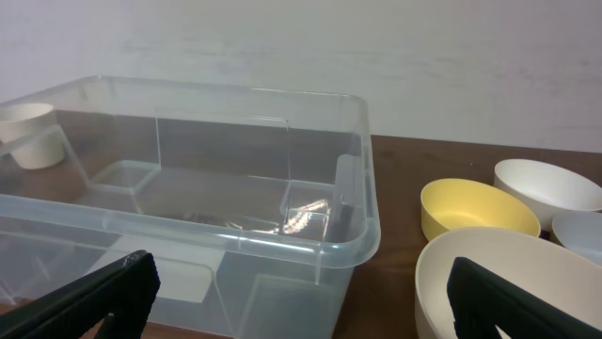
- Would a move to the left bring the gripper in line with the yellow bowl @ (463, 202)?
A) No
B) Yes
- A) No
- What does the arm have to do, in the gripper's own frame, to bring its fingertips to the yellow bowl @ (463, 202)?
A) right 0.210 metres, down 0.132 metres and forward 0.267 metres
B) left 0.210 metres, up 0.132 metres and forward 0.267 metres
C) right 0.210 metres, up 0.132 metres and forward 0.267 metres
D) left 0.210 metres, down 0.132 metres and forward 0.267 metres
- A) right 0.210 metres, down 0.132 metres and forward 0.267 metres
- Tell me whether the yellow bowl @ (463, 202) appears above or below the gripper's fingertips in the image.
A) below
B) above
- B) above
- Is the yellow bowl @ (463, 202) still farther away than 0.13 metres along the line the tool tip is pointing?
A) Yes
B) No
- A) Yes
